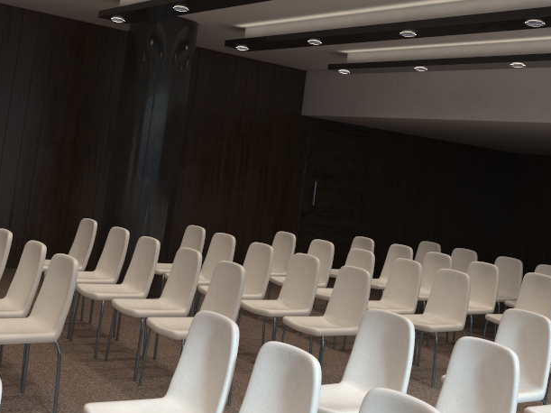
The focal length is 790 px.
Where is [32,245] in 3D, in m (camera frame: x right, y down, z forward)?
(-1.66, 0.26, 5.45)

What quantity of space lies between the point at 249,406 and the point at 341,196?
31.8ft

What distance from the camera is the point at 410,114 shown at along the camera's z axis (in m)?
10.4

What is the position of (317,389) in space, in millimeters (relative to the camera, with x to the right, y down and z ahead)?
(156, 670, 3074)

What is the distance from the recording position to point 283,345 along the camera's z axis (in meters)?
3.27

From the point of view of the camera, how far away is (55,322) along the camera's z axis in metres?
4.84

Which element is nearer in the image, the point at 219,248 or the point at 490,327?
the point at 219,248

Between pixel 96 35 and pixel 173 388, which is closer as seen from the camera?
pixel 173 388

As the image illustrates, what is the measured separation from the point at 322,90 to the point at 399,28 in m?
5.04

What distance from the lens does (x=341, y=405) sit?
415 cm

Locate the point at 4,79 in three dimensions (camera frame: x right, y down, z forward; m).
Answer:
(-3.28, -1.52, 9.35)

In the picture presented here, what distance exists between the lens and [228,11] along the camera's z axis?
8.05 meters

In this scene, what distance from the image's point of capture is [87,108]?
10.0 m

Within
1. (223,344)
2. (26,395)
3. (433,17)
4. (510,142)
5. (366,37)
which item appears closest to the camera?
(223,344)

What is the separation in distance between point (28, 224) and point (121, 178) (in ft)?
5.72

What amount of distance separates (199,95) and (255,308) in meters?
5.18

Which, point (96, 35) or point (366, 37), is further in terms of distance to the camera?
point (96, 35)

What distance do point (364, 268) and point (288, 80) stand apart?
4717mm

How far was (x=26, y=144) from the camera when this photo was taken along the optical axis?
31.6ft

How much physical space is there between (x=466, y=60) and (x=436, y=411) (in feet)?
20.3

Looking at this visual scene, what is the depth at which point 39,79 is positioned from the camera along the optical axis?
961 centimetres

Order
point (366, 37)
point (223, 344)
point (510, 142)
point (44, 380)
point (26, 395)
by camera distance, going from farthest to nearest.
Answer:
point (510, 142) → point (366, 37) → point (44, 380) → point (26, 395) → point (223, 344)

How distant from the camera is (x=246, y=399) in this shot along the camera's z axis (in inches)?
132
